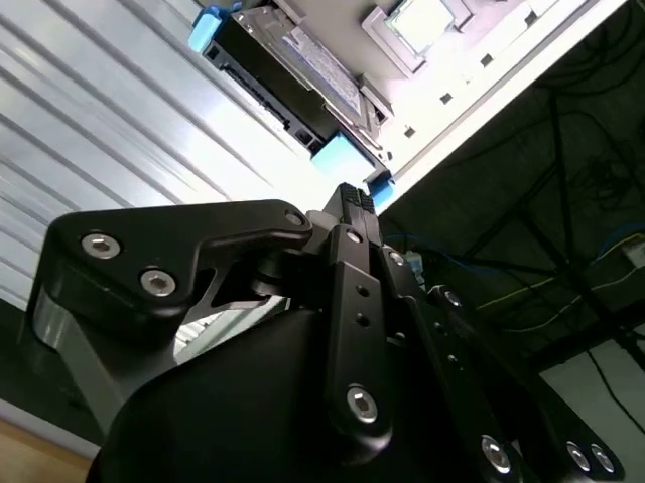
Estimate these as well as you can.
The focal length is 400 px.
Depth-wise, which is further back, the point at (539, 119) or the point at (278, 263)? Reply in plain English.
Comparing how far the point at (539, 119) and the point at (278, 263) are from the camera, the farther is the point at (539, 119).
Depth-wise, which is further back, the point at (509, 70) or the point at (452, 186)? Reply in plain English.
For the point at (509, 70) versus the point at (452, 186), the deeper object is the point at (452, 186).
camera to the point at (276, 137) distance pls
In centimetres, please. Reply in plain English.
In this image, the depth of the point at (276, 137) is roughly 35.2 centimeters.
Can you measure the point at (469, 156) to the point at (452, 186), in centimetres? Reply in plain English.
The point at (452, 186) lies at a distance from the point at (469, 156) of about 10.5 centimeters.
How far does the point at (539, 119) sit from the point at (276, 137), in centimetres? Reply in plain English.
The 3D distance between the point at (276, 137) and the point at (539, 119) comes to 106.0 centimeters.
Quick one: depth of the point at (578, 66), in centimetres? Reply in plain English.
Measured from the camera, the point at (578, 66) is 106.8 centimeters away.
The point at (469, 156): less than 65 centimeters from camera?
no
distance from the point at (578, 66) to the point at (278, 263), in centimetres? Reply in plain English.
The 3D distance between the point at (578, 66) and the point at (278, 263) comes to 128.3 centimeters.
